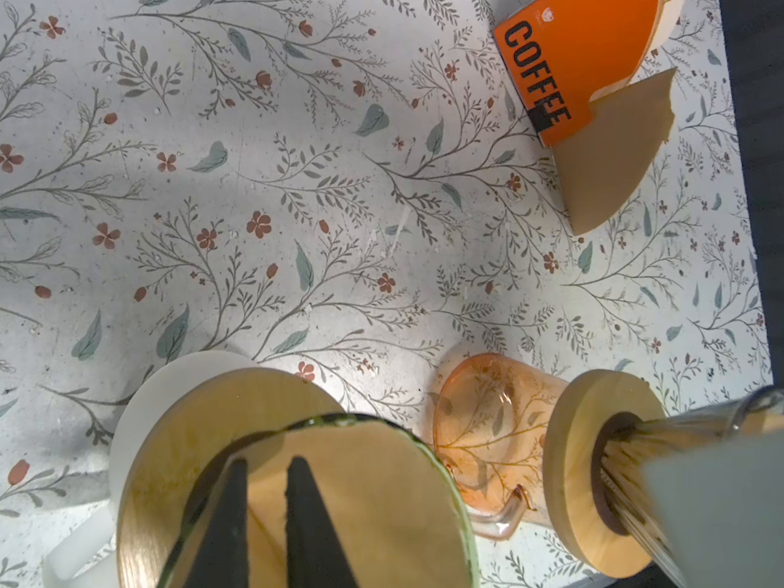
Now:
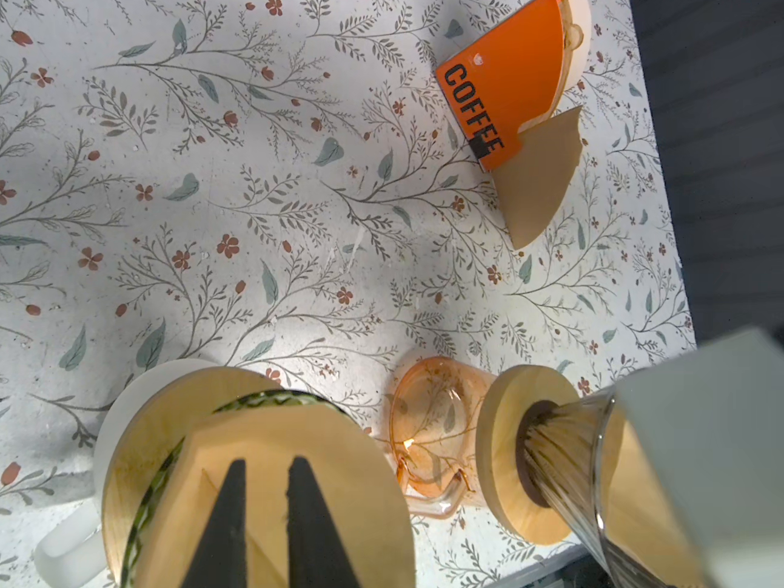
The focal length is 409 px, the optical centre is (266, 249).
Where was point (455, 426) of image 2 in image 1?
[502, 428]
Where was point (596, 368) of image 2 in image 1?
[658, 368]
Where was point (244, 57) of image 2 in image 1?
[279, 9]
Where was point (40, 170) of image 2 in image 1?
[50, 134]
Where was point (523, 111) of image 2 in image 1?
[599, 76]
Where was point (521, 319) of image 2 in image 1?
[578, 313]
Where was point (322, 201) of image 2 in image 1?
[364, 176]
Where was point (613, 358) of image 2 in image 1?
[676, 357]
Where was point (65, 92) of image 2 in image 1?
[79, 45]
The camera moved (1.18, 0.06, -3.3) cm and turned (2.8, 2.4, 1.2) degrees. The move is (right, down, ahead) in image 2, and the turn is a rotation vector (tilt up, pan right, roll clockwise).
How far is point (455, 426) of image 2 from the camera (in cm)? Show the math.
In image 1: (502, 428)
Lens distortion: small, but non-square pixels can throw off triangulation
Depth by eye ≈ 34.4 cm
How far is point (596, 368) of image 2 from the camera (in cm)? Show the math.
In image 1: (658, 368)
Lens distortion: small, but non-square pixels can throw off triangulation
Depth by eye ≈ 45.3 cm
